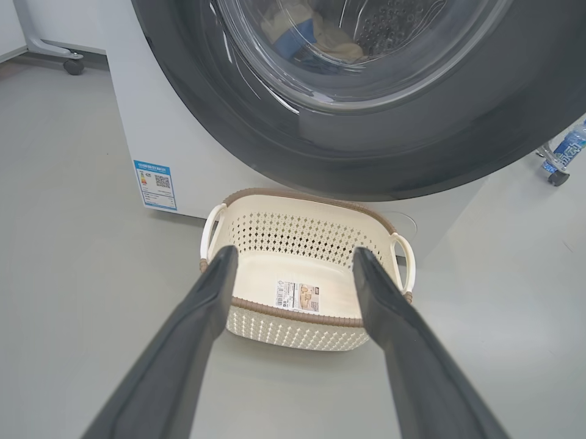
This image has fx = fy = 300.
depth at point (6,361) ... 16 inches
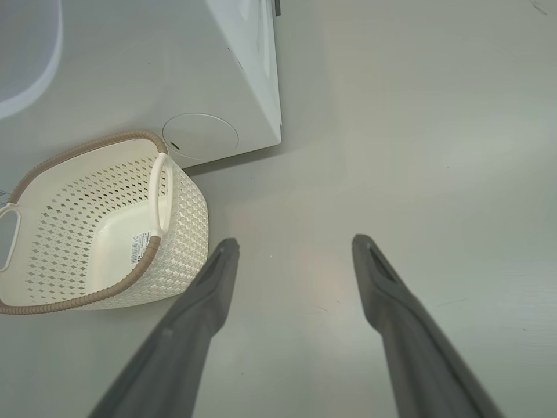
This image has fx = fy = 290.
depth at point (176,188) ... 16 inches
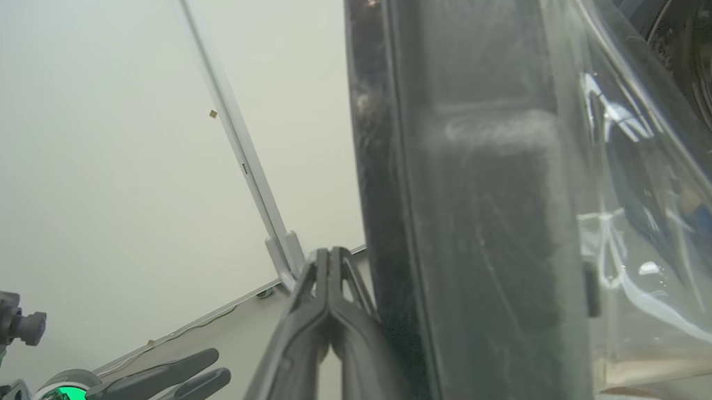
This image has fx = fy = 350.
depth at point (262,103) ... 44 inches
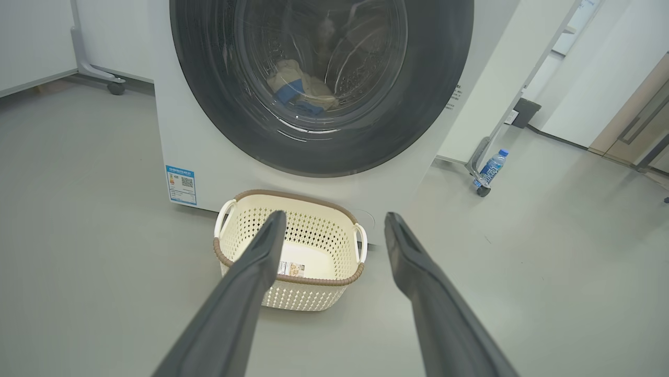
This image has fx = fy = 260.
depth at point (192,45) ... 17 inches
